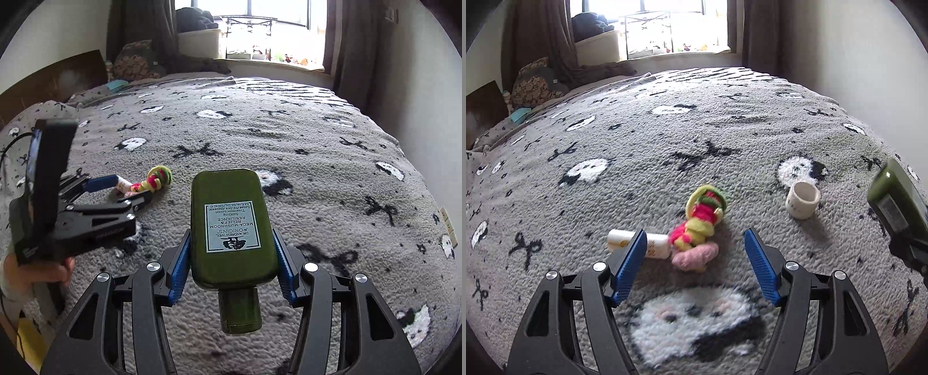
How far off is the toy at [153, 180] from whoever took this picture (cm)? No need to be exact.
23
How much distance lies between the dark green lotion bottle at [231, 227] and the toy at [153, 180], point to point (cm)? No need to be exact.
18
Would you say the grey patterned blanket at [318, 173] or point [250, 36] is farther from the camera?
point [250, 36]
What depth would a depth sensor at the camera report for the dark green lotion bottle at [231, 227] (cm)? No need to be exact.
10
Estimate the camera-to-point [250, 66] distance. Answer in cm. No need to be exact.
125
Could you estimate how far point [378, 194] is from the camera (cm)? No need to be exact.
24
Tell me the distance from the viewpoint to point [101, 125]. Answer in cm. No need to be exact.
50
